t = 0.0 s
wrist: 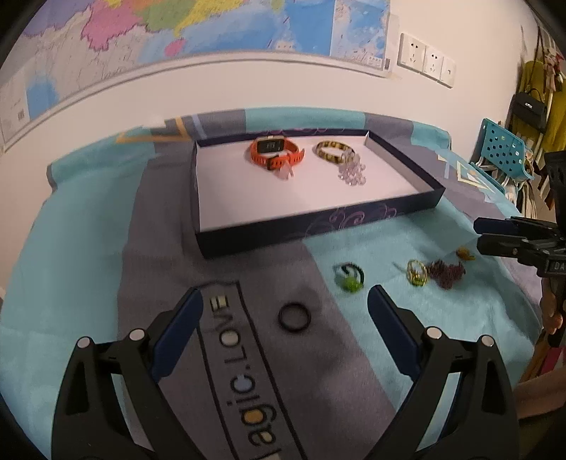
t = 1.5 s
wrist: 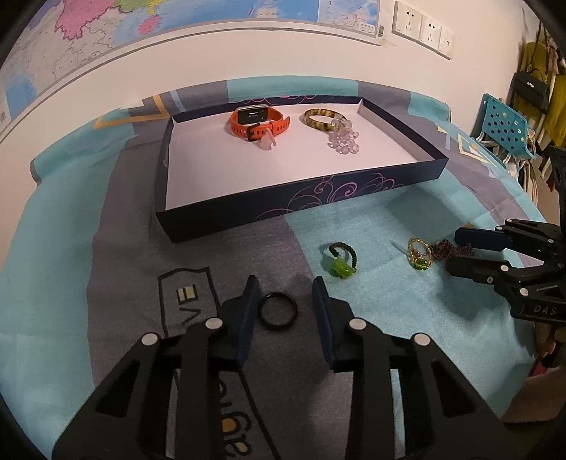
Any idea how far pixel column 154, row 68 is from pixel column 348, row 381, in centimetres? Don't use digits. forty-four centimetres
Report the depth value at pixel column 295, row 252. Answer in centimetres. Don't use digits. fifteen centimetres
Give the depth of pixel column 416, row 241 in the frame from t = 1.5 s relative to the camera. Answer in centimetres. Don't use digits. sixteen centimetres
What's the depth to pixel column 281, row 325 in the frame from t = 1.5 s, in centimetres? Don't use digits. eleven centimetres
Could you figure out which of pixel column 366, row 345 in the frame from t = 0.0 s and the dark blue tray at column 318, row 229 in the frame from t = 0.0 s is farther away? the dark blue tray at column 318, row 229 in the frame from t = 0.0 s
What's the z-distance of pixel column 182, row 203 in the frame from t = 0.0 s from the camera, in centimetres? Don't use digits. twenty-two centimetres
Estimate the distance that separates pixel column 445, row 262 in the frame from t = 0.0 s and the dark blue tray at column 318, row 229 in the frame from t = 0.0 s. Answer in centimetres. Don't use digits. fourteen centimetres
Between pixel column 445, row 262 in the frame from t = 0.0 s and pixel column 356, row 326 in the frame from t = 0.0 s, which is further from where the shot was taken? pixel column 445, row 262 in the frame from t = 0.0 s
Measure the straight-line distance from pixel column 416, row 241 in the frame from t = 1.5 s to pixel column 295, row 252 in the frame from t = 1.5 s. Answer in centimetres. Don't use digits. ten centimetres
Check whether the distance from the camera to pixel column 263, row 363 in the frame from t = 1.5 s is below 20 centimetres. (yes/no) yes
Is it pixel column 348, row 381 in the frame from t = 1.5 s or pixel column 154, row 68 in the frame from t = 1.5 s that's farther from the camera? pixel column 154, row 68 in the frame from t = 1.5 s
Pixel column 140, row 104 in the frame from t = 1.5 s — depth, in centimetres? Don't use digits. twenty-five centimetres
